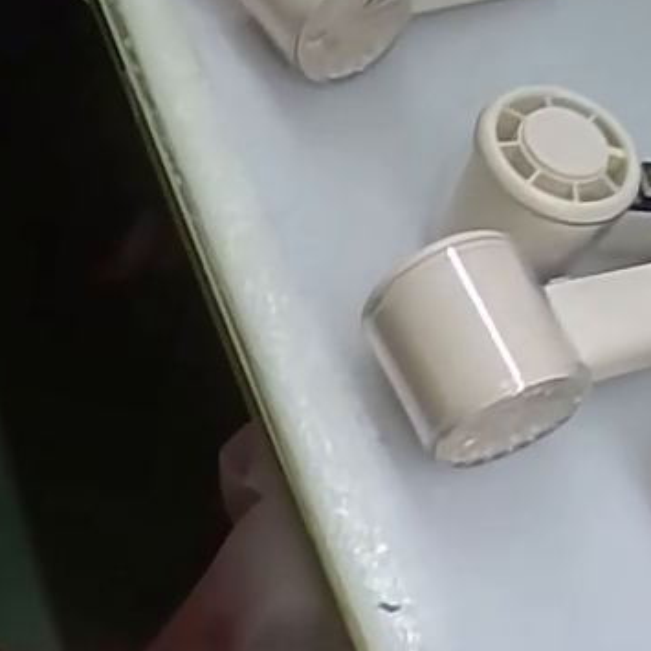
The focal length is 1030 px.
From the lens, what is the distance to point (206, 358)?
132.7 centimetres

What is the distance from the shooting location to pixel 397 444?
0.345 metres

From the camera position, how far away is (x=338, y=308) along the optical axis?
14.49 inches

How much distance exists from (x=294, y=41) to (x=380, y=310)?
135 mm

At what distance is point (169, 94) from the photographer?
428mm

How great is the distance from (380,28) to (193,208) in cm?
10.7

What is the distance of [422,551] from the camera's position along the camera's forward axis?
323 mm

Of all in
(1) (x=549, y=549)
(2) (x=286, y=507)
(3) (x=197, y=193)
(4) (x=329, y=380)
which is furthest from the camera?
(2) (x=286, y=507)

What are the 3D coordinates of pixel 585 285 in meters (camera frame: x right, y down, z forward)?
(0.088, -0.013, 0.354)

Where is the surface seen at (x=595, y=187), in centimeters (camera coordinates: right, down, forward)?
(8.8, -4.4, 34.4)

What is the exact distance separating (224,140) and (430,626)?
21.1 centimetres

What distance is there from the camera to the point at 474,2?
1.533 feet

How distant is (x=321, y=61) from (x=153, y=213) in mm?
759

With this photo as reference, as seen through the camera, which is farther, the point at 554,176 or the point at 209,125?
the point at 209,125

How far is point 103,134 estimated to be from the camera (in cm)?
105.9

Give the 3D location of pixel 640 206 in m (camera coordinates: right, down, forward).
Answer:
(0.109, -0.041, 0.365)

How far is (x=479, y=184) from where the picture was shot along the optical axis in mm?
353

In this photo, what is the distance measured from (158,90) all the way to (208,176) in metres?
0.050

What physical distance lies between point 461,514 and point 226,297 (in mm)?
116

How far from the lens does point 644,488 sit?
336 mm

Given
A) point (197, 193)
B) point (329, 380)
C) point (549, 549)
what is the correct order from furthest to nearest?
point (197, 193), point (329, 380), point (549, 549)

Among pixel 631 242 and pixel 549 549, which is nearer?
pixel 549 549

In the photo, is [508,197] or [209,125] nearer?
[508,197]
